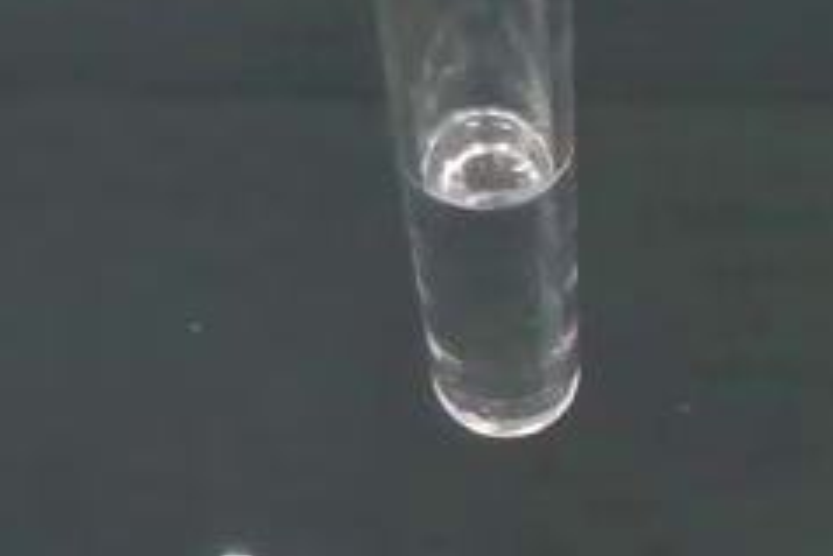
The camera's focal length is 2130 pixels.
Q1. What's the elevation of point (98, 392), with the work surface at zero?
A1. It's 0.000 meters up.

